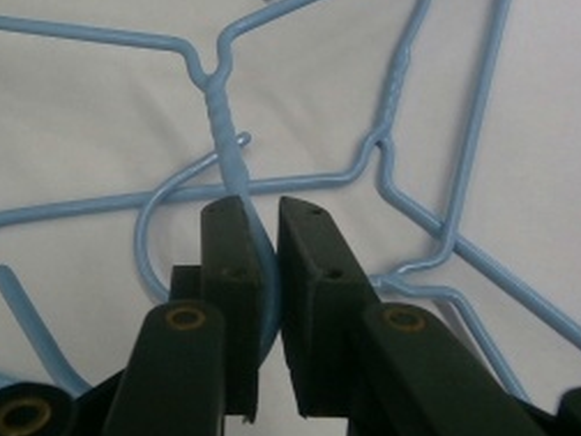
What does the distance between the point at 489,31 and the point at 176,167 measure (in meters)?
0.124

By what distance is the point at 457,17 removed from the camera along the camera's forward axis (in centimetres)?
19.4

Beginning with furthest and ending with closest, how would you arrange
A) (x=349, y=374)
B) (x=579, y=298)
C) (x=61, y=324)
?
(x=579, y=298) > (x=61, y=324) > (x=349, y=374)

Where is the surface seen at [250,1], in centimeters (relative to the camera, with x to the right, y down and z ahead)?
(-1.5, -8.1, 18.6)

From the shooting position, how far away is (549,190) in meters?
0.184

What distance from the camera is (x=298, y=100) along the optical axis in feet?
0.591

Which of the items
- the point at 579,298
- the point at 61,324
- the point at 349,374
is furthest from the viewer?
the point at 579,298

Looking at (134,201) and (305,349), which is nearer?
(305,349)

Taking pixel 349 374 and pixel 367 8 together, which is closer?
pixel 349 374

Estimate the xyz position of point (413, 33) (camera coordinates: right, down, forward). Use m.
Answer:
(0.043, -0.066, 0.188)

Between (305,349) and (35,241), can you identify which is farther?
(35,241)

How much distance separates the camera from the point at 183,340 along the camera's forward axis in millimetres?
66

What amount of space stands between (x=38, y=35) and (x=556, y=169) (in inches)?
7.50

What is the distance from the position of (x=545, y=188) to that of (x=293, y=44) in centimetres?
9.9

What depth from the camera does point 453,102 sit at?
186 mm

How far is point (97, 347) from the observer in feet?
0.510

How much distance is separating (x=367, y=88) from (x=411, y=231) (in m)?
0.053

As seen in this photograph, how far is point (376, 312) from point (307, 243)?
0.019 m

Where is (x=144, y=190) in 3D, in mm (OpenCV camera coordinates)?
(-51, -10, 167)

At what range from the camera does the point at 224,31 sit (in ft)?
0.598

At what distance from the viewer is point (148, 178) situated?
0.552 feet

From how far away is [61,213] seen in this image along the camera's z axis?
160mm
